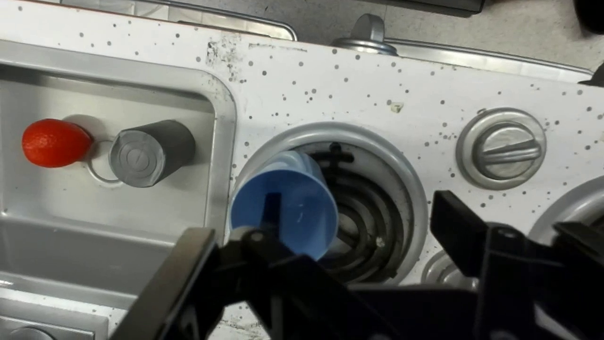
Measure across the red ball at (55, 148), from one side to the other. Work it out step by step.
True size ≈ 3.9 cm
Edges: (52, 167), (60, 120)
Apparent size = √((60 − 52)² + (167 − 120)²) = 48 px
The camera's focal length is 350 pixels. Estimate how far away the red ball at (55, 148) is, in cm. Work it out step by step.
Distance from the camera = focal length × true size / apparent size = 350 × 3.9 / 48 = 28.4 cm
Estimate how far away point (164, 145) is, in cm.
24.6
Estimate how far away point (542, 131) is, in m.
0.21
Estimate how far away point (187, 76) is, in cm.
21.9
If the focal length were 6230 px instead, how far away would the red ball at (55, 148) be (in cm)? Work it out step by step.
Distance from the camera = focal length × true size / apparent size = 6230 × 3.9 / 48 = 506.2 cm
